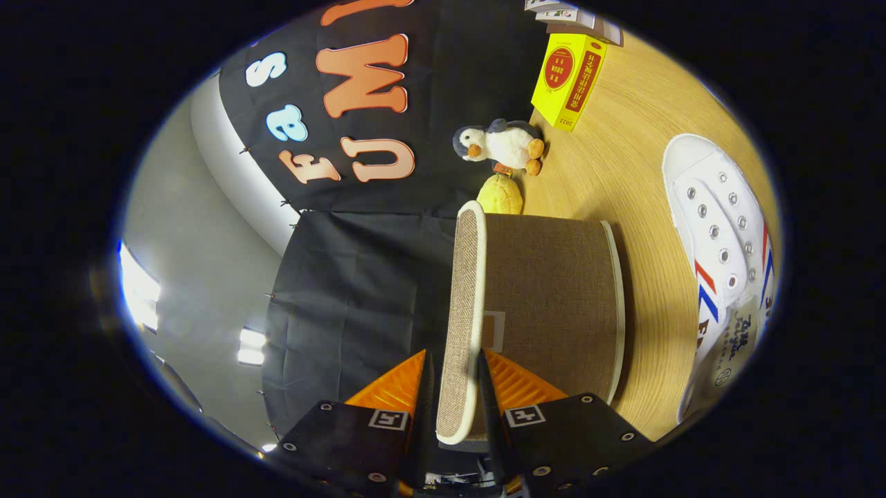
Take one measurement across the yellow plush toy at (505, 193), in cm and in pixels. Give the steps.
Actual span ~ 11.3 cm
Edge pixels: (479, 192), (521, 194)
Span in pixels = sqrt((521 - 479)**2 + (194 - 192)**2) = 42 px
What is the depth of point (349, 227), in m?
1.25
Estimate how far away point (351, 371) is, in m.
0.96
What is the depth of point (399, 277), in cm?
115.8
